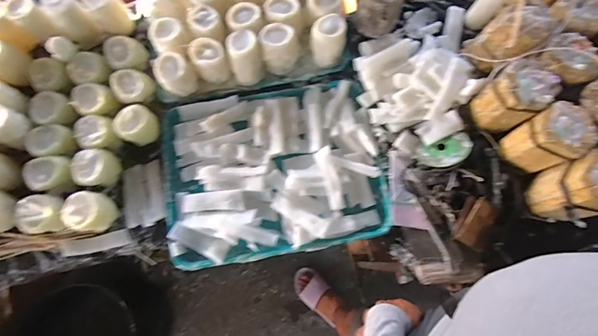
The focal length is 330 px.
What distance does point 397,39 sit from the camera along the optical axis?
0.71 meters

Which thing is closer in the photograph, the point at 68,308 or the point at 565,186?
the point at 565,186

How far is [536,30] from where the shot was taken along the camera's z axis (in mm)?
569

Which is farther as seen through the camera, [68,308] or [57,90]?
[68,308]

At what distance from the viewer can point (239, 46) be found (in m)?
0.66

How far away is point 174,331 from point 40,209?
77.4 cm

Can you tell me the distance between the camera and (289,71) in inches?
29.22

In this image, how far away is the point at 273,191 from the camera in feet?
2.18

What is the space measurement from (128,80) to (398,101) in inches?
21.53

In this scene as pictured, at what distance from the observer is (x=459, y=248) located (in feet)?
1.94

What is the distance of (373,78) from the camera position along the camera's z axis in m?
0.67

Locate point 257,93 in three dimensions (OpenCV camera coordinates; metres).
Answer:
(-0.090, -0.162, 0.727)

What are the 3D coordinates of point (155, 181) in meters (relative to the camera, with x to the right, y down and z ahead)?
(-0.296, 0.027, 0.688)

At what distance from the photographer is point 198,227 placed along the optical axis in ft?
2.10

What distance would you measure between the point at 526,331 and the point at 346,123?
48.9 cm

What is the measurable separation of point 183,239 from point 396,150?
447mm

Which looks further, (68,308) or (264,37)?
(68,308)

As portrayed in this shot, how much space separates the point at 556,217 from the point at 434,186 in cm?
21.5

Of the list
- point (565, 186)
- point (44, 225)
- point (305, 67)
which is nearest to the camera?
point (565, 186)

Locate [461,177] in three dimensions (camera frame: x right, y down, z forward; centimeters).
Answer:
(29.2, 1.6, 59.9)

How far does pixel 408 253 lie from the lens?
2.120 ft

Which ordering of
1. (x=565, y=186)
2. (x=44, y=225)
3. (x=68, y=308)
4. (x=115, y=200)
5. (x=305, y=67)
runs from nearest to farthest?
(x=565, y=186)
(x=44, y=225)
(x=115, y=200)
(x=305, y=67)
(x=68, y=308)

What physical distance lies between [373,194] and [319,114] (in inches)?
7.96
